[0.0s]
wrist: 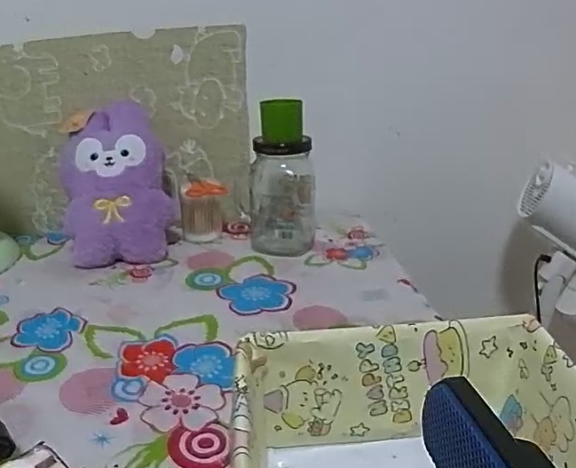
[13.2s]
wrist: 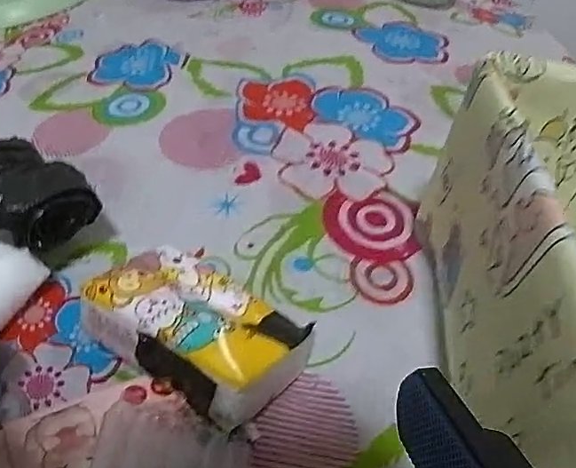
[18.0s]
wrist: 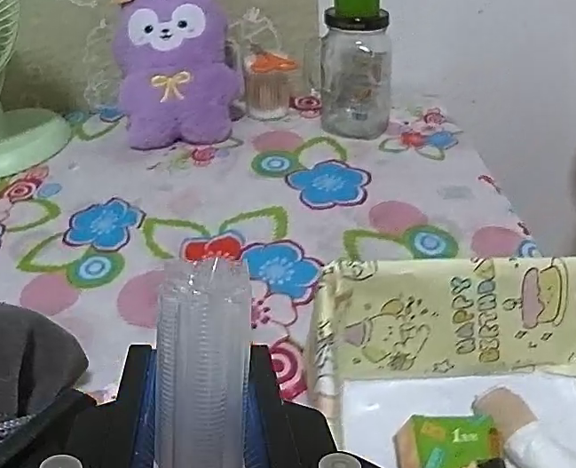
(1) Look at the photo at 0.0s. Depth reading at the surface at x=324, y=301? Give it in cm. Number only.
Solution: 57.0
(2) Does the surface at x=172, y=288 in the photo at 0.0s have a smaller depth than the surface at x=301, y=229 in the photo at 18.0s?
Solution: no
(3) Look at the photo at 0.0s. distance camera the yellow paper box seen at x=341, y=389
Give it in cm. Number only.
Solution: 33.0
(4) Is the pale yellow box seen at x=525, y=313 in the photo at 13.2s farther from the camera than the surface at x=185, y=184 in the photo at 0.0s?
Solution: no
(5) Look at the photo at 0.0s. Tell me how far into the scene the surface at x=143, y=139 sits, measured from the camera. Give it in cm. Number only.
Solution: 68.3
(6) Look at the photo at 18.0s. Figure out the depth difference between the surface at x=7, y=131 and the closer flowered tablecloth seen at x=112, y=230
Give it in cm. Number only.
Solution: 14.4
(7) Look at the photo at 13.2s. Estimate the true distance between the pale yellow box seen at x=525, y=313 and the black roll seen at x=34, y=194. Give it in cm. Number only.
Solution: 18.5
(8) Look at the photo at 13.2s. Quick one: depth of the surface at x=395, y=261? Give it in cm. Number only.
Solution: 25.3
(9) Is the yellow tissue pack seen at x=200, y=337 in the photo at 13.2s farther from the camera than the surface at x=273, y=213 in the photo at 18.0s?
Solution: no
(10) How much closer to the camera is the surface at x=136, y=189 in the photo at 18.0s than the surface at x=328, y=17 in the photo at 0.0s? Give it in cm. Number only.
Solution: 19.4
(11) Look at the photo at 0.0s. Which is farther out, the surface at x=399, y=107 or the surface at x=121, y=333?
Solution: surface at x=399, y=107
